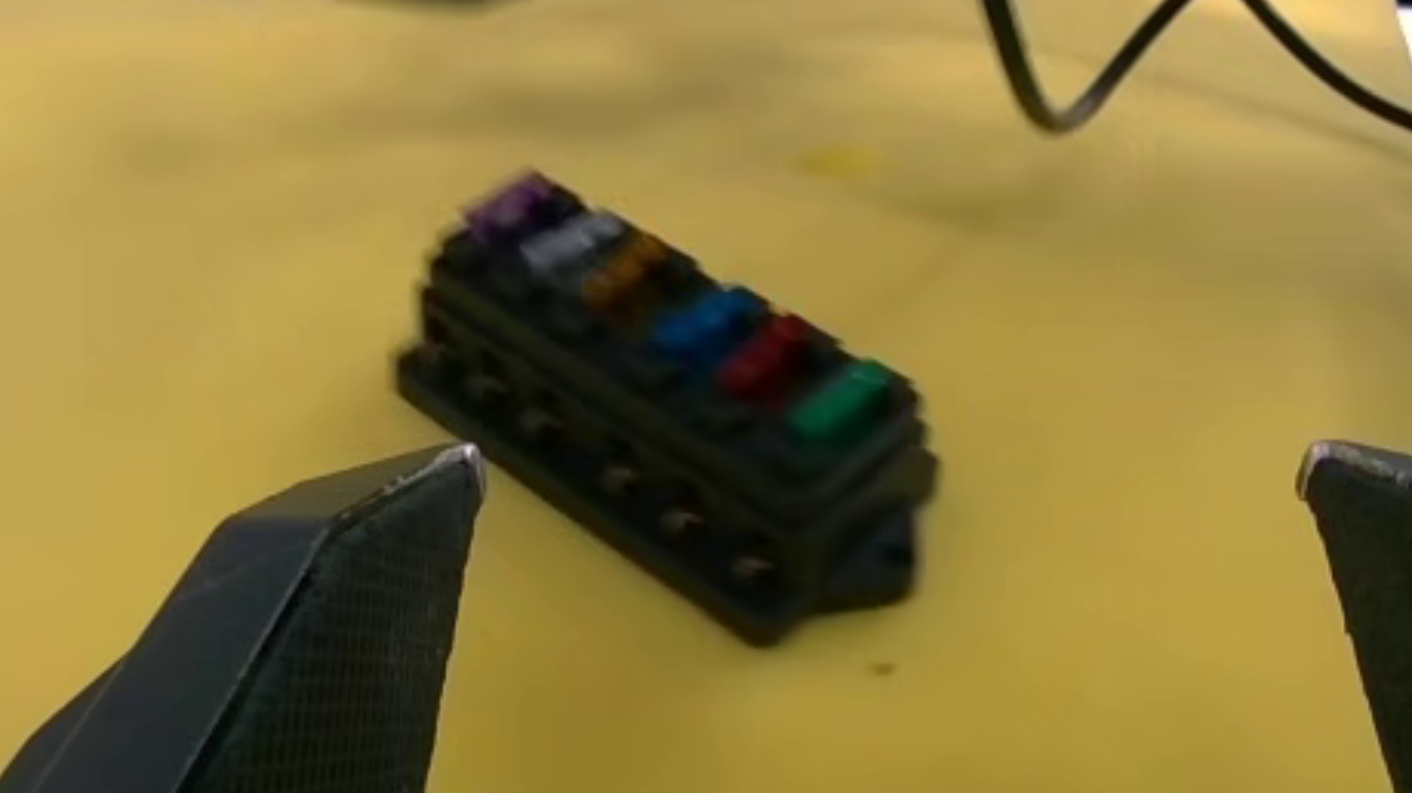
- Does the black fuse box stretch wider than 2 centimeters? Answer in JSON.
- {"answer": true}
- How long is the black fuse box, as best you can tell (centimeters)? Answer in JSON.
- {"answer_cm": 10.0}
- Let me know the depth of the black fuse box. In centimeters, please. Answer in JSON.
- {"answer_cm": 19.4}
